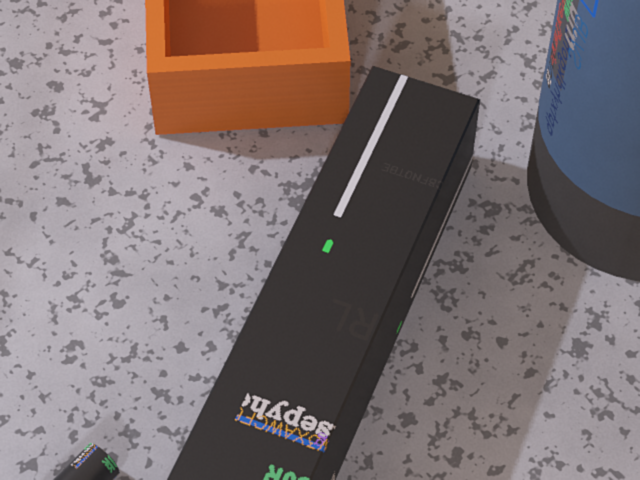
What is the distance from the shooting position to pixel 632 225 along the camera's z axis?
0.562 meters

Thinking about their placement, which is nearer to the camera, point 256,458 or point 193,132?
point 256,458

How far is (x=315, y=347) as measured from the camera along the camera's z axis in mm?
525

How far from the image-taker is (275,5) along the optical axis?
656 millimetres

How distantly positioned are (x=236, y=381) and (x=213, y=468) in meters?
0.031

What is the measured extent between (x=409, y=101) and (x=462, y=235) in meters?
0.056

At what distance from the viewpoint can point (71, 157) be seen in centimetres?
62.0

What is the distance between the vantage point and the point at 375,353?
0.540 metres

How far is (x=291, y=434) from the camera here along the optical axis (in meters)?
0.508

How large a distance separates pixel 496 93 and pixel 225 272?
0.133 metres

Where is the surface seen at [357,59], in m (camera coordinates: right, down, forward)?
(0.015, -0.072, 0.646)

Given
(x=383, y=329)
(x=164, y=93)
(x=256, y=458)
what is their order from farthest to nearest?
1. (x=164, y=93)
2. (x=383, y=329)
3. (x=256, y=458)

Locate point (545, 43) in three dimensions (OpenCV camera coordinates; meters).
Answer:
(0.090, -0.079, 0.651)

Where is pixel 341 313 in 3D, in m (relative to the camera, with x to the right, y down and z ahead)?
(0.007, 0.024, 0.532)

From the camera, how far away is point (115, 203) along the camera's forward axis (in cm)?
60.8

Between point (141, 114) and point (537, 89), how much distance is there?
15.5 centimetres

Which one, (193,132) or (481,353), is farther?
(193,132)

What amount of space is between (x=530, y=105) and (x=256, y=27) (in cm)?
11.3

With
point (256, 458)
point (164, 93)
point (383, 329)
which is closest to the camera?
point (256, 458)

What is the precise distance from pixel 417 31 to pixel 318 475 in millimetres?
218

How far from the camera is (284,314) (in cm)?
53.2

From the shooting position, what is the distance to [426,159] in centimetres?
56.6

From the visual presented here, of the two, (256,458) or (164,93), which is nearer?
(256,458)
